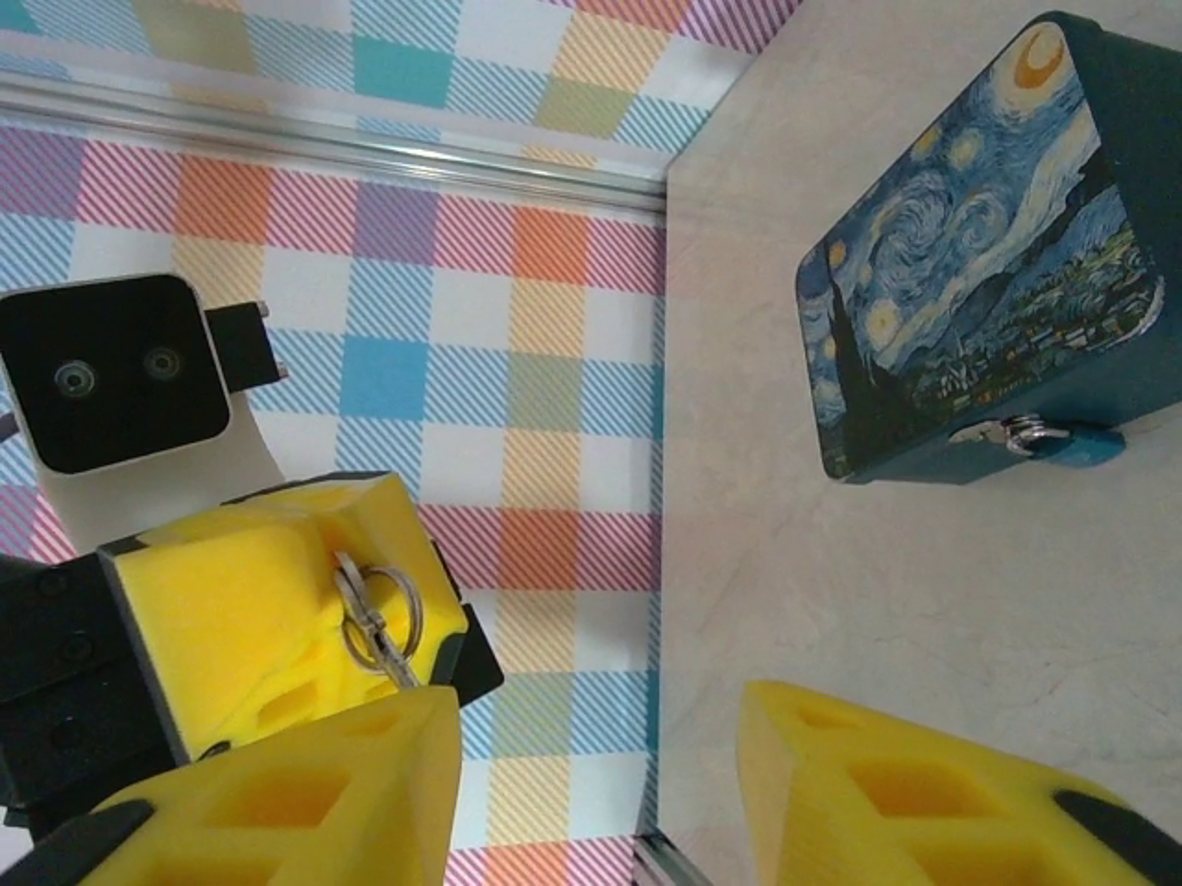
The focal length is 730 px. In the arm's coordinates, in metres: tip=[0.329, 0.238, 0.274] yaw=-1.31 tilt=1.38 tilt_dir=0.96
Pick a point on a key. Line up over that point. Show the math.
Key: pixel (379, 622)
Where the gripper would land: right of the picture
Offset right in the picture ≈ -0.021 m
Offset up in the picture ≈ 0.014 m
Picture right, in the arm's axes = (cos(yaw), sin(yaw)) = (cos(-1.31), sin(-1.31)) = (0.258, -0.966)
Picture up, in the arm's axes = (-sin(yaw), cos(yaw)) = (0.966, 0.258)
Move = offset right × picture right + offset up × picture up = -0.021 × (0.258, -0.966) + 0.014 × (0.966, 0.258) = (0.008, 0.024) m
New position = tip + move = (0.329, 0.238) + (0.008, 0.024) = (0.337, 0.262) m
Distance to move = √(0.008² + 0.024²) = 0.025 m
Lined up to begin with (within 0.02 m)? 0.025 ≥ 0.02, so no
